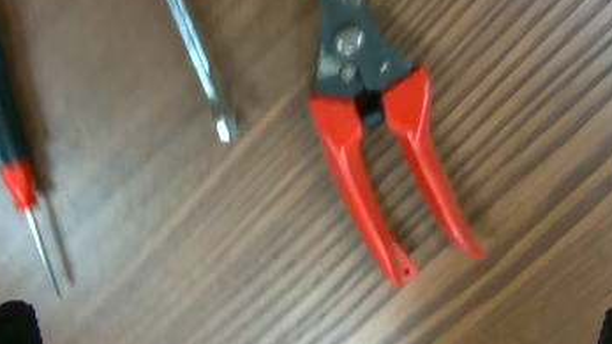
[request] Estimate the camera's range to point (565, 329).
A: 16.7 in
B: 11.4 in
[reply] B
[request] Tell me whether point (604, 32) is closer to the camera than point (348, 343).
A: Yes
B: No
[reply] A
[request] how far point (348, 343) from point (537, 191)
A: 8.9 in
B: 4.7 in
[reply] B
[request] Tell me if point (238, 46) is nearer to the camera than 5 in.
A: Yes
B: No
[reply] B
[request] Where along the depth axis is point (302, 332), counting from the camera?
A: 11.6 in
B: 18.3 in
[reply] A
